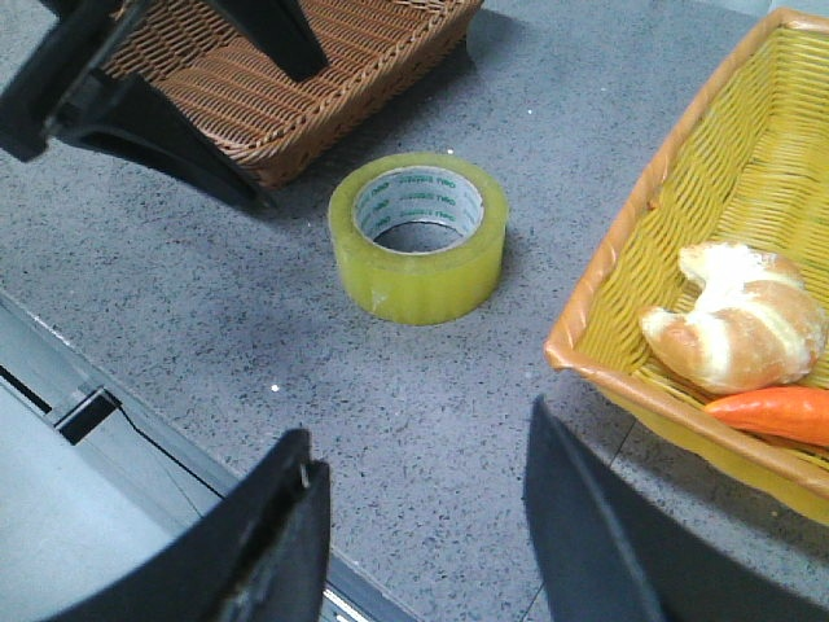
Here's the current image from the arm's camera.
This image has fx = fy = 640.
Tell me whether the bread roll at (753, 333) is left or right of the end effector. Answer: Right
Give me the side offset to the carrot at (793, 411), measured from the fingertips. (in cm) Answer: 17.6 centimetres right
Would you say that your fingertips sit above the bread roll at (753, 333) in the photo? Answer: No
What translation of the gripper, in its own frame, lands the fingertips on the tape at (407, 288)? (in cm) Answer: 0.7 centimetres left / 5.5 centimetres down / 25.1 centimetres forward
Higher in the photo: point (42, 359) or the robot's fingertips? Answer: Point (42, 359)
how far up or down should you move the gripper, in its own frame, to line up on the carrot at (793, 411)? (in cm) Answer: 8.7 centimetres down
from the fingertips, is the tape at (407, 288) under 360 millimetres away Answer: Yes
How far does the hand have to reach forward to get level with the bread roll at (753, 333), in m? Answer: About 0.190 metres
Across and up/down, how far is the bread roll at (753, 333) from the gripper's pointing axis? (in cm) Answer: 16.2 centimetres right / 5.6 centimetres down
